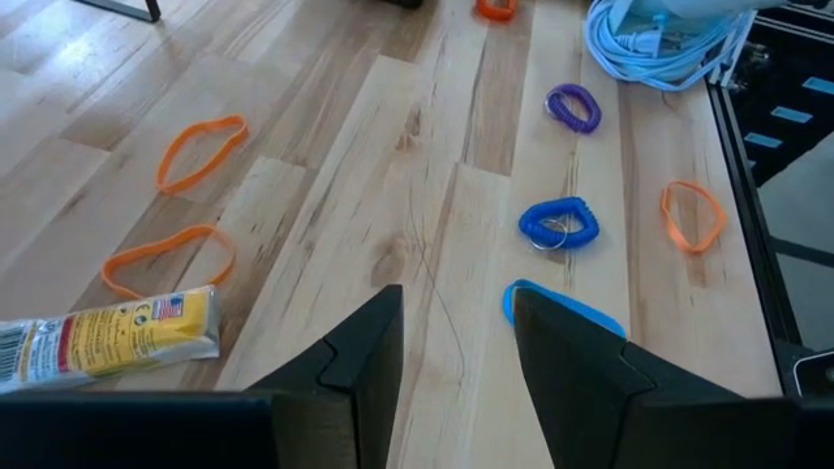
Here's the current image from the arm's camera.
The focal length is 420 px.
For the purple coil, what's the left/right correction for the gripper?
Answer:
125 mm right
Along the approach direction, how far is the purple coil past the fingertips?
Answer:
303 mm
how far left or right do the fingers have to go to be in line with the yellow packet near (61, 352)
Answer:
173 mm left
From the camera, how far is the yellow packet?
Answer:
190 mm
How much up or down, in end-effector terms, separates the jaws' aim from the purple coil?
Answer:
51 mm up
